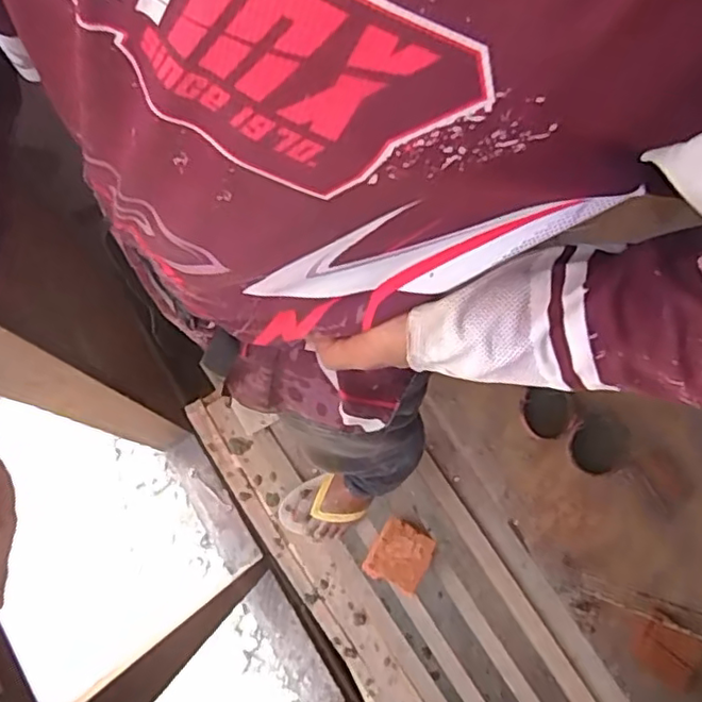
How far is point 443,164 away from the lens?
22.1cm

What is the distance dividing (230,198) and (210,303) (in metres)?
0.14

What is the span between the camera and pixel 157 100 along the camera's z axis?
24.4cm

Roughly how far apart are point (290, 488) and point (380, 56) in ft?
4.10

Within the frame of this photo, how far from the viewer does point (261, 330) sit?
0.42 meters

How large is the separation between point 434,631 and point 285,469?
44.1 cm

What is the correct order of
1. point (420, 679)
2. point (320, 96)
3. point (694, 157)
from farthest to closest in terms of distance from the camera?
point (420, 679) > point (694, 157) > point (320, 96)

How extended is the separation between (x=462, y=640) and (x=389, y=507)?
0.985 feet

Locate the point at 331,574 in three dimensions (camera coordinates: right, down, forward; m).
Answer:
(-0.041, 0.462, 1.352)

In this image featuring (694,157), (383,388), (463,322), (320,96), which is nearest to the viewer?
(320,96)

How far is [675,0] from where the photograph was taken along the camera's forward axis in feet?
0.54

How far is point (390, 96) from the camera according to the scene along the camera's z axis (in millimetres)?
197

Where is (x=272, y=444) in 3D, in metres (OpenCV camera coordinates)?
(-0.165, 0.196, 1.378)

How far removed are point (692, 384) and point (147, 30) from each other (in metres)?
0.29

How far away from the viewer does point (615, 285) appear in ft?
1.10

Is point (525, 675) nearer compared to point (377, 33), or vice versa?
point (377, 33)

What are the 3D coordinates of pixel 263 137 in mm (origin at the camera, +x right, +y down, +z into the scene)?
(-31, -75, 229)

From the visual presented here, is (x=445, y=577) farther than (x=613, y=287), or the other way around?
(x=445, y=577)

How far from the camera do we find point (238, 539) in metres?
2.55

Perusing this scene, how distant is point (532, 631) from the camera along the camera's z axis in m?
1.34

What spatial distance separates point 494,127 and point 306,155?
0.216 feet

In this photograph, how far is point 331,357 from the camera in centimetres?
42.1

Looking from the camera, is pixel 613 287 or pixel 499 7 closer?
pixel 499 7
